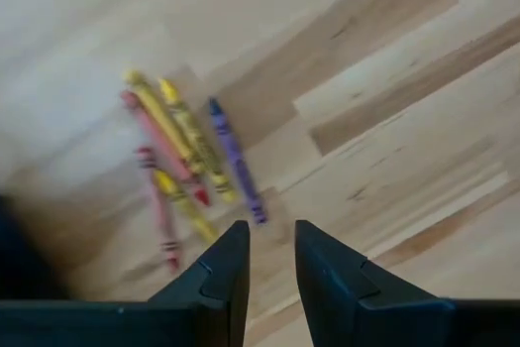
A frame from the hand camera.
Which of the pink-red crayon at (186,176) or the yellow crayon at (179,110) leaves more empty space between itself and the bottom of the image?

the yellow crayon

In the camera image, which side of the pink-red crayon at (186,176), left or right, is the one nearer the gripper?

right

